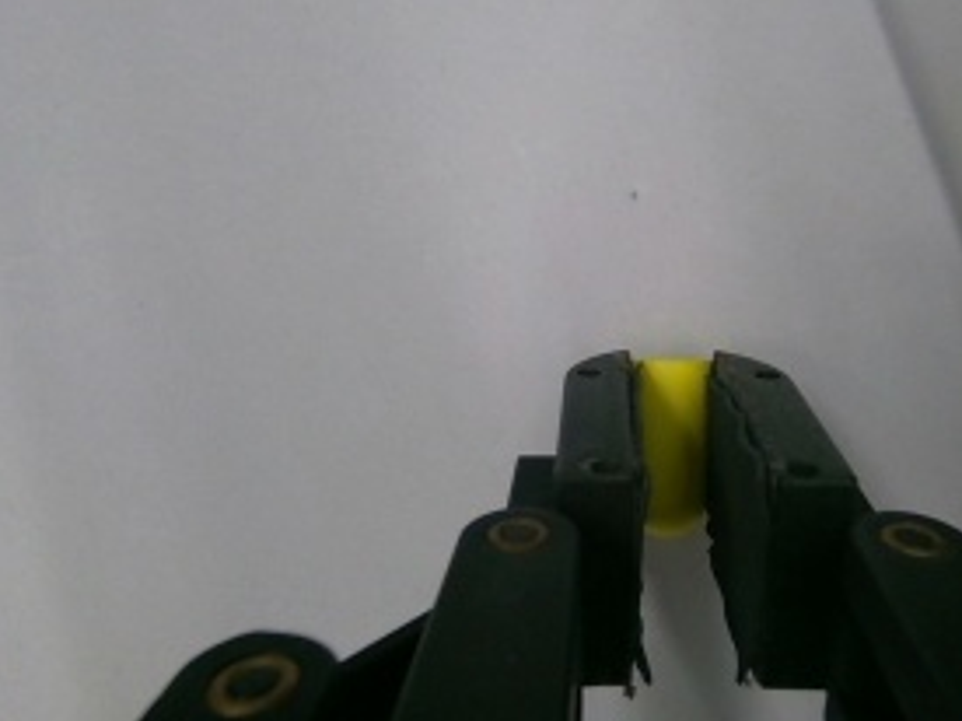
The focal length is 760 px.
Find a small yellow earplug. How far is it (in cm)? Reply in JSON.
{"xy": [673, 376], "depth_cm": 9.4}
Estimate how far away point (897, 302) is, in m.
0.114
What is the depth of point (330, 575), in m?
0.115
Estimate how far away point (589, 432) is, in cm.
7.7
